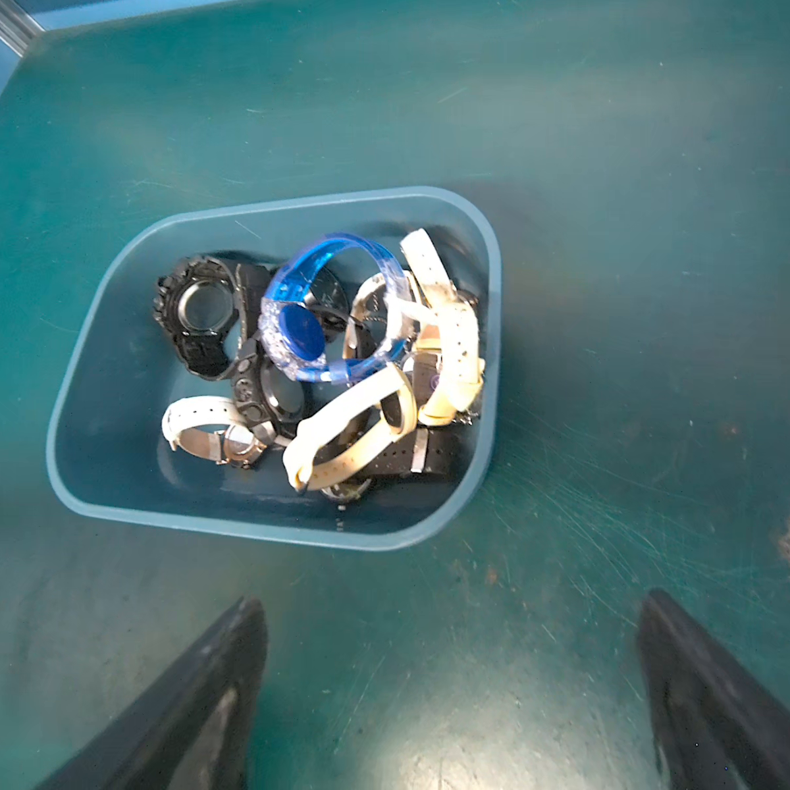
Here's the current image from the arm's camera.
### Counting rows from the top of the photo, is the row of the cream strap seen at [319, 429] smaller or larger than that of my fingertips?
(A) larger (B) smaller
B

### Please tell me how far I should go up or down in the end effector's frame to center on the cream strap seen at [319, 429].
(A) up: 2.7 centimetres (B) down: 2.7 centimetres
B

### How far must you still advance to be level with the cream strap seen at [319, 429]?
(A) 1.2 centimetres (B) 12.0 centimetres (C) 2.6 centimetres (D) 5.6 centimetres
B

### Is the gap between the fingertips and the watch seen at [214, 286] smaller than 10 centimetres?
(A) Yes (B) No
B

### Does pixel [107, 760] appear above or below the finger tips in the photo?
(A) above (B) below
B

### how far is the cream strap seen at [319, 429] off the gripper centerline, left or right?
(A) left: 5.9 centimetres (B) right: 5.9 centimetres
A

